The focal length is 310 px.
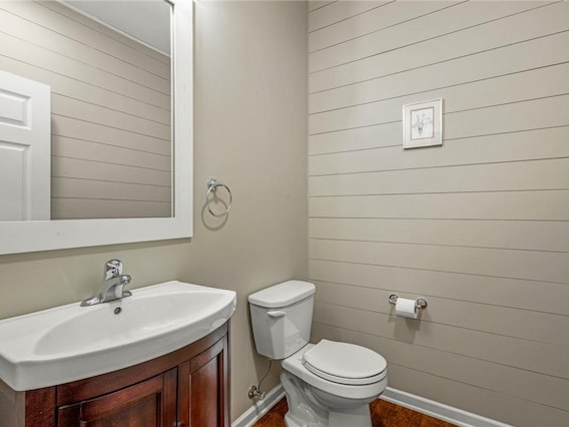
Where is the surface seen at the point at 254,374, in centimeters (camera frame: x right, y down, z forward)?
(-16, 90, 174)

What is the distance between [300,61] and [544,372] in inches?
88.4

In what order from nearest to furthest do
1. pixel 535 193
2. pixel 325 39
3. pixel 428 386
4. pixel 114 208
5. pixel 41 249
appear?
1. pixel 41 249
2. pixel 114 208
3. pixel 535 193
4. pixel 428 386
5. pixel 325 39

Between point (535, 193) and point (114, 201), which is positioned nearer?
point (114, 201)

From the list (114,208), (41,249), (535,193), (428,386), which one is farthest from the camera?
(428,386)

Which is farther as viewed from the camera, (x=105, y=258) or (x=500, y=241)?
(x=500, y=241)

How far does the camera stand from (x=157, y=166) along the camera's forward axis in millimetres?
1305

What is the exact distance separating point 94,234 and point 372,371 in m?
1.29

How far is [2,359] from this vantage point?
673 mm

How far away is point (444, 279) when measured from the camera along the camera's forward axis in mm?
1686

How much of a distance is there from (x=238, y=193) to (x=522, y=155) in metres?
1.43

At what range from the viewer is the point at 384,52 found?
1870 mm

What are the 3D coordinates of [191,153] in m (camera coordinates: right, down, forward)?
(-0.41, -0.26, 1.38)

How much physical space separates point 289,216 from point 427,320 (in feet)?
3.37

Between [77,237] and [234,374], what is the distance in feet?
3.40

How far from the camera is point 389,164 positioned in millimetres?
1853

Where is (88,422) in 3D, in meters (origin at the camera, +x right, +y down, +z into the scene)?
(-0.44, 0.47, 0.71)

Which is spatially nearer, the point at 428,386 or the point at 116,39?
the point at 116,39

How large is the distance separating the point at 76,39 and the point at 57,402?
1086 millimetres

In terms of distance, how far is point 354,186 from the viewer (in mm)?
1992

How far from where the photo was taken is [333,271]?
2.09 m

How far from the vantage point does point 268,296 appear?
5.42ft

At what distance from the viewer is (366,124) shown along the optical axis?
1.94m
